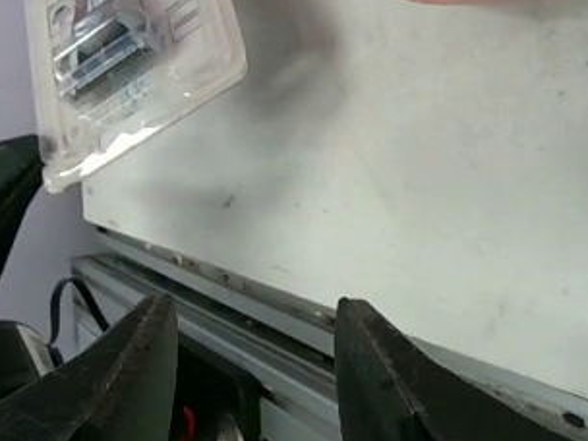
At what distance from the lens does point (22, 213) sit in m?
0.331

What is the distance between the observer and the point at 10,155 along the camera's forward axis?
12.54 inches

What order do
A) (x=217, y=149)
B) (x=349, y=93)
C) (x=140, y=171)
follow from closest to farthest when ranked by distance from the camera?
(x=349, y=93) < (x=217, y=149) < (x=140, y=171)

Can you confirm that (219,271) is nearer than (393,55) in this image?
No

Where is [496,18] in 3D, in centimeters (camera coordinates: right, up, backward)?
(5.7, 5.7, -21.8)

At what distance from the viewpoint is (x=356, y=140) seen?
0.937ft

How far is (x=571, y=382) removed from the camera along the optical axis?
208mm

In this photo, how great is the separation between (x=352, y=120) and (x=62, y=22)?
13.3cm

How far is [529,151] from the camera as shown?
21.2 centimetres

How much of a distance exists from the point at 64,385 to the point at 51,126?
238 millimetres

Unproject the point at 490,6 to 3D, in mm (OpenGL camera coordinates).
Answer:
(56, 61, -220)

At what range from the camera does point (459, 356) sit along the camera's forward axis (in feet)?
0.812

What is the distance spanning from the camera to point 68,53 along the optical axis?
31.3 centimetres

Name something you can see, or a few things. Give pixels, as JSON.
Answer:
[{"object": "clear pack", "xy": [138, 57]}]

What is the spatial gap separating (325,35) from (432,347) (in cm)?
12.6

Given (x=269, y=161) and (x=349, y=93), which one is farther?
(x=269, y=161)

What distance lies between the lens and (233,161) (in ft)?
1.264

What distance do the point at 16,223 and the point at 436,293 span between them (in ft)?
0.614
